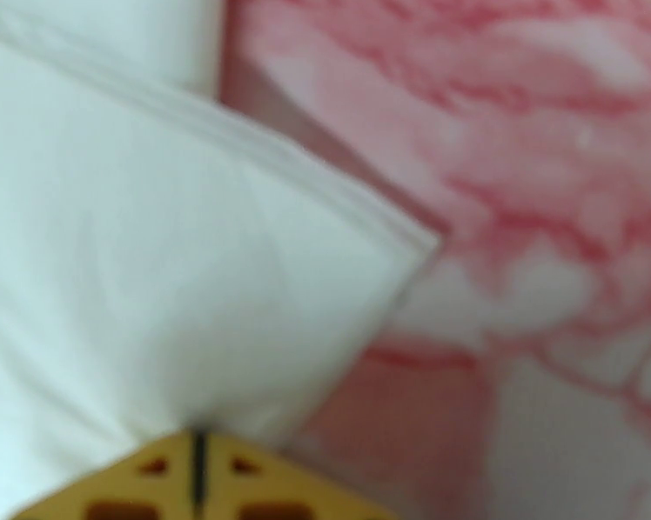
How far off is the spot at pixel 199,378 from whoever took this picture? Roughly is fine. 0.08 metres.
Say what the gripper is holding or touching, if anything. The tips of the yellow gripper appear closed at the folded white material and may be pinching or touching it, though it's hard to be sure from this view.
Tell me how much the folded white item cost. I can't tell what it cost, since the photo doesn't show a price.
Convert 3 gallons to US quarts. Three US gallons equal 12 US quarts.
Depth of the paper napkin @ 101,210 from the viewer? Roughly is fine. 0.07 metres.
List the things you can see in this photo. There is folded white material that looks like cloth or paper, a red, pink and white marbled surface, and a yellow gripper at the bottom edge.
